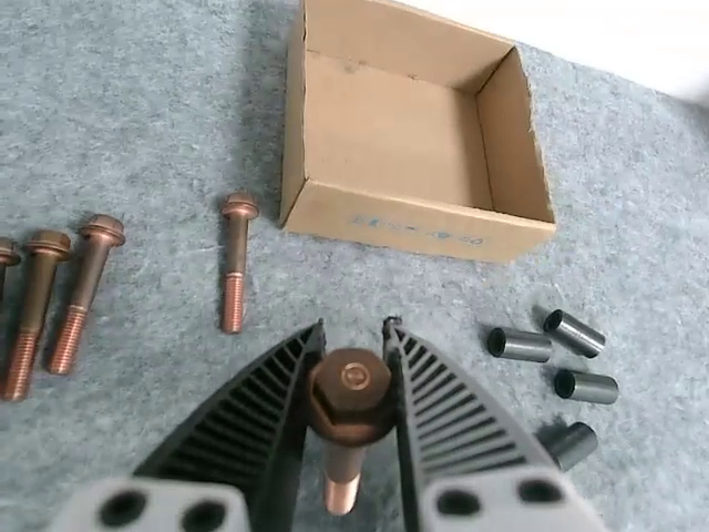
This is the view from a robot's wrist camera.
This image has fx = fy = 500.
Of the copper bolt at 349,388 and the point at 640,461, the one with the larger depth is the point at 640,461.
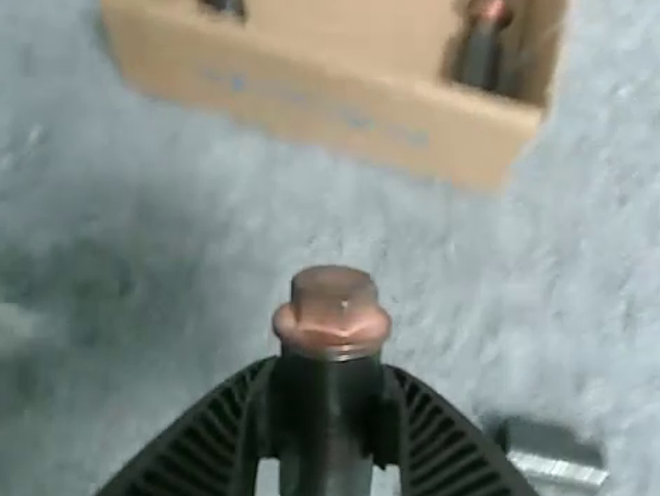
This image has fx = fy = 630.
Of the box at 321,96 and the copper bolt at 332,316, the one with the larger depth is the box.
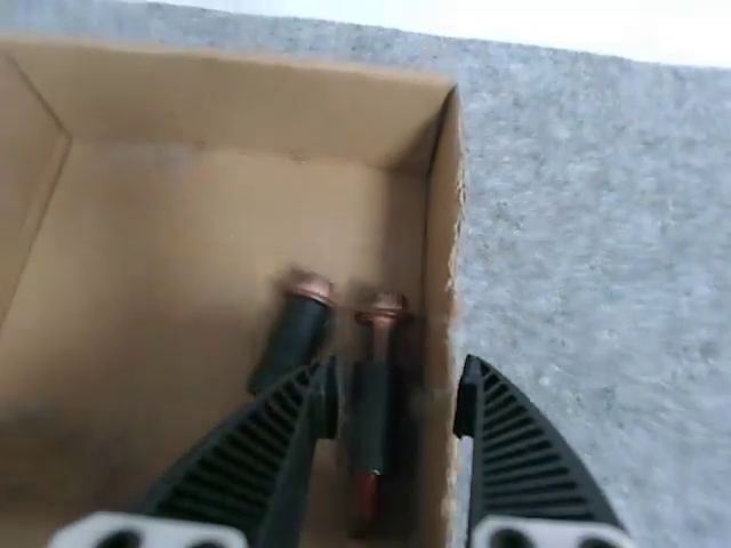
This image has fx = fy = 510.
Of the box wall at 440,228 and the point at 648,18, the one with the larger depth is the point at 648,18.
